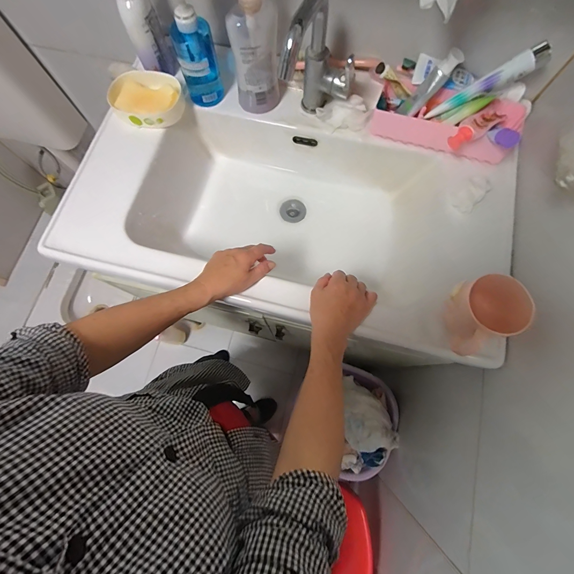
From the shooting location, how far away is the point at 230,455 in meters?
0.351

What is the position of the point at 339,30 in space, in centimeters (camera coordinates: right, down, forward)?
(9.2, -44.9, 52.9)

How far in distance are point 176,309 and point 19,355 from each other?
17.3 centimetres

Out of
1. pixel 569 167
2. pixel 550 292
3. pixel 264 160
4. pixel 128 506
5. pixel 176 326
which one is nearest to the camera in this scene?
pixel 128 506

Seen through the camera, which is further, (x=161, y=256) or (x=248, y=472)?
(x=161, y=256)

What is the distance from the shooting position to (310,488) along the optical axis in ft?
0.926

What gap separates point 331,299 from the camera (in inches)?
17.33

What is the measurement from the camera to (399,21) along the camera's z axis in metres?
0.512

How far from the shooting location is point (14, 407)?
0.711 feet

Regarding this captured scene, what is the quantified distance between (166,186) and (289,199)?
0.883ft

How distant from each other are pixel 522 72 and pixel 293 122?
382mm

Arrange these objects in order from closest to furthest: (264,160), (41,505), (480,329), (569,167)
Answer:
(41,505) → (569,167) → (480,329) → (264,160)

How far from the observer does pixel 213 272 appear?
469 mm

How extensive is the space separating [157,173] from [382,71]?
45.2 centimetres

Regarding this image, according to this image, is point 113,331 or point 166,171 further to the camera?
point 166,171

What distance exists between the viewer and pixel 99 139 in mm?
599

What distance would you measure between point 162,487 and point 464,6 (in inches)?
29.67

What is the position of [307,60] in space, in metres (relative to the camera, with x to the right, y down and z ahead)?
(0.036, -0.396, 0.528)

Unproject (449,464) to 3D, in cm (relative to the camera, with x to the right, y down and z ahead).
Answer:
(40.6, 44.5, 75.6)

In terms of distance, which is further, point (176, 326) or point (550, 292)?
point (176, 326)

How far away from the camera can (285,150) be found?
665mm

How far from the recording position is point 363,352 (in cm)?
77.3

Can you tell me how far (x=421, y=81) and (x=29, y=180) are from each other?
1693 millimetres
